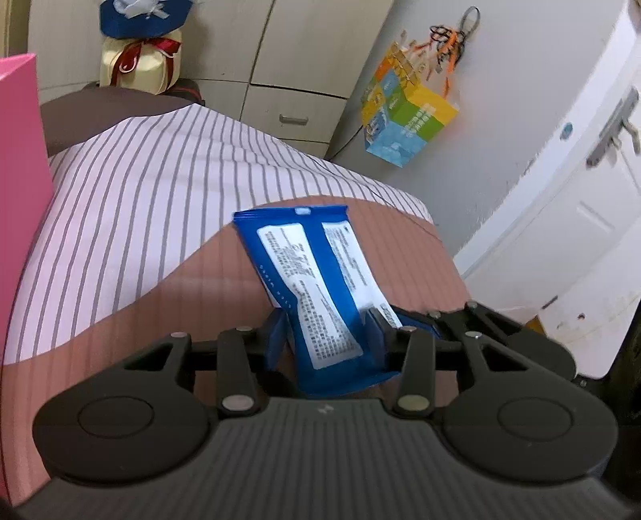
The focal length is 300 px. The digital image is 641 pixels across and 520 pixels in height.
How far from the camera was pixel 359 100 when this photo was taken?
0.925m

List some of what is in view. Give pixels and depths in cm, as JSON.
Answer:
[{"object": "blue packet", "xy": [317, 288], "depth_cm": 17.1}, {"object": "bed", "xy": [160, 208], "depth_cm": 18.4}]

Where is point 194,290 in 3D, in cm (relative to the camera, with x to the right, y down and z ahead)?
(-7.5, 2.5, 16.1)

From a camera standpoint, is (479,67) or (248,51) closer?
(479,67)

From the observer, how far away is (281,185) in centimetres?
25.4

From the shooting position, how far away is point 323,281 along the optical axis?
0.175m

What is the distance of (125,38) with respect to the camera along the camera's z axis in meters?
0.367

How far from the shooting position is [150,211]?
179mm

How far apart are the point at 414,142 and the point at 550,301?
114.1 cm

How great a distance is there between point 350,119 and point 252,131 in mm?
707

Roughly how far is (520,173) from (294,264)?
465 millimetres

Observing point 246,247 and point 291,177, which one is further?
point 291,177

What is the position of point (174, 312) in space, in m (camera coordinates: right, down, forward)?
(-0.082, 0.036, 0.148)

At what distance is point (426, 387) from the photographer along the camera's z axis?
65 millimetres

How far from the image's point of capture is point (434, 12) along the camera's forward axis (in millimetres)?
577

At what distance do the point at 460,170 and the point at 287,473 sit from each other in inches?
24.64

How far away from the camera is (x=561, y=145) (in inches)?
14.96

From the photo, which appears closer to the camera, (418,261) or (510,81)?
(418,261)
